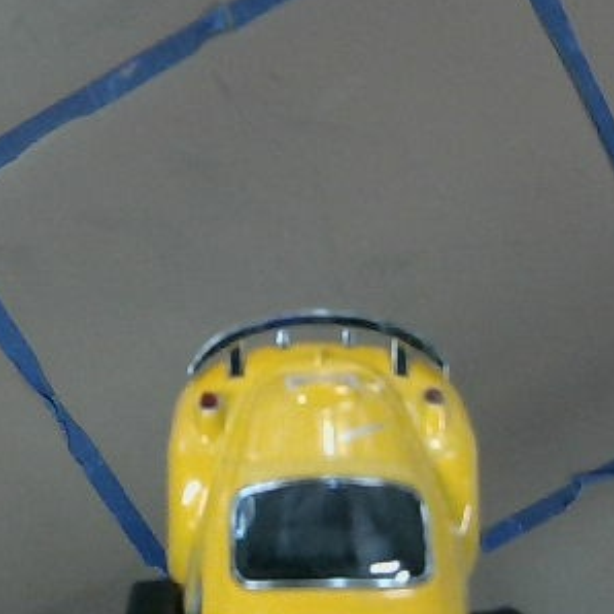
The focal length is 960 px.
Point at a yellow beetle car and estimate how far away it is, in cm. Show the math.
Pixel: (322, 450)
Opposite edges: (169, 546), (476, 546)
Span in pixels = 476 - 169 = 307 px
True span ≈ 4.9 cm
Distance = focal length × true span / span in pixels = 960 × 4.9 / 307 = 15.3 cm
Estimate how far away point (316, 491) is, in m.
0.14
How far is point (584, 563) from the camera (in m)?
0.41
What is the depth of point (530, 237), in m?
0.37
